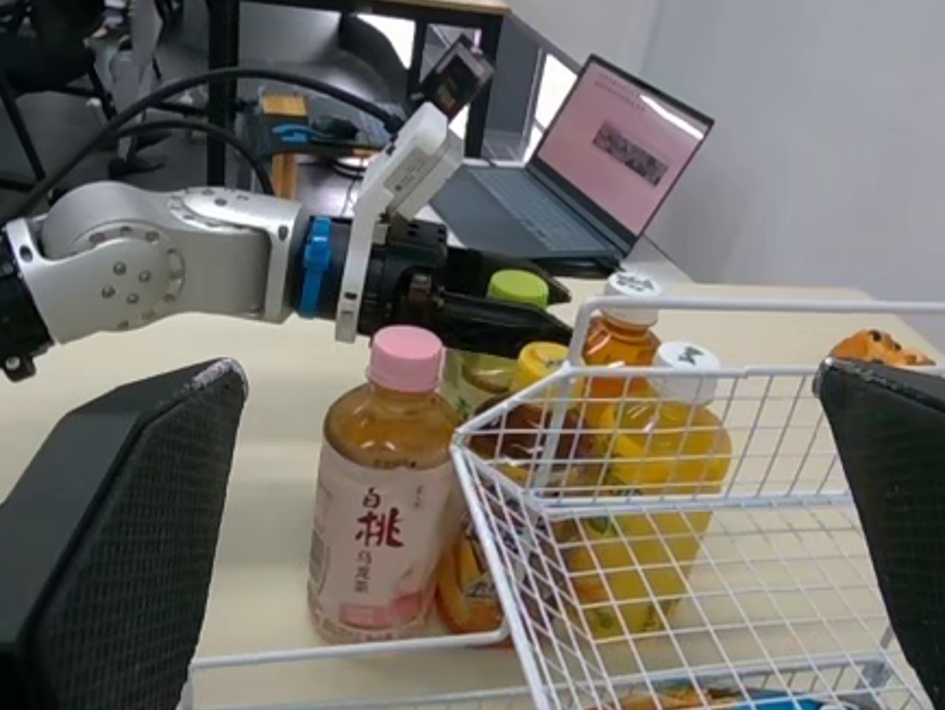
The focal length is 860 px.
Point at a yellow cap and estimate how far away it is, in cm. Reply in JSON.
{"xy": [534, 356], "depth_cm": 39.9}
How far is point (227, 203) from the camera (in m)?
0.407
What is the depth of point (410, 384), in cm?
36.6
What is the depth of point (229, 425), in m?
0.096
